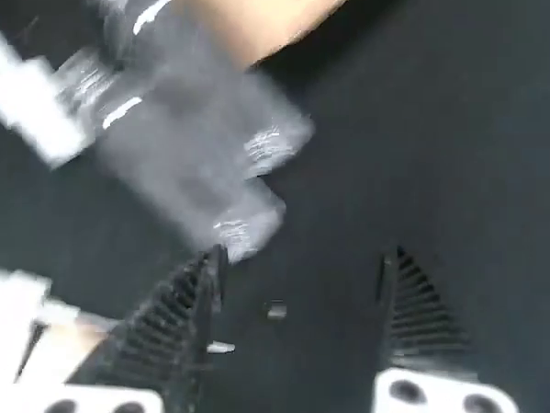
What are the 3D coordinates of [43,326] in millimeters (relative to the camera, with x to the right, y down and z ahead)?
(-116, 60, 208)

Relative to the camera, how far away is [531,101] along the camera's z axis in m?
0.270

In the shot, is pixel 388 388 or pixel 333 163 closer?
pixel 388 388

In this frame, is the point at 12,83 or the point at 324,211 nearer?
the point at 12,83

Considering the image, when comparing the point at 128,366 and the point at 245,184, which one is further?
the point at 245,184

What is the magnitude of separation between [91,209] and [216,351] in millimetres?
104

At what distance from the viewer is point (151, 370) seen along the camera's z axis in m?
0.088

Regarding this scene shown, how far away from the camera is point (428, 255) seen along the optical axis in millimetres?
267

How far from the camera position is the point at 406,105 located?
0.244 metres

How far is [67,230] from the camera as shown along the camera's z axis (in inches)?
8.04

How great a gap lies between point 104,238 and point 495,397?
185 millimetres

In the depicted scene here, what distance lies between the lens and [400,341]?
9.2 cm

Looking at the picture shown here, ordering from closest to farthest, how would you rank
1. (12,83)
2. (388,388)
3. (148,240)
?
1. (388,388)
2. (12,83)
3. (148,240)

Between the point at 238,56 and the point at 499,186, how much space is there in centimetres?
19.0

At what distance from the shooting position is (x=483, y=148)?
264mm

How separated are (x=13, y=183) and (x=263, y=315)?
14.6cm

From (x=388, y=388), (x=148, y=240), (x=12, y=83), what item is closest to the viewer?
(x=388, y=388)

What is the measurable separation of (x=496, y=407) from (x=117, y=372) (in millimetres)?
73

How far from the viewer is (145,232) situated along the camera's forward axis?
215 millimetres

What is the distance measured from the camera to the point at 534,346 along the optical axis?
307 mm

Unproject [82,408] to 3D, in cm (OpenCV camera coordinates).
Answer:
(-3.4, 3.6, 7.3)

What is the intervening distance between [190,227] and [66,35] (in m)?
0.105

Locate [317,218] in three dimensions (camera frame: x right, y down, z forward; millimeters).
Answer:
(24, 7, 241)
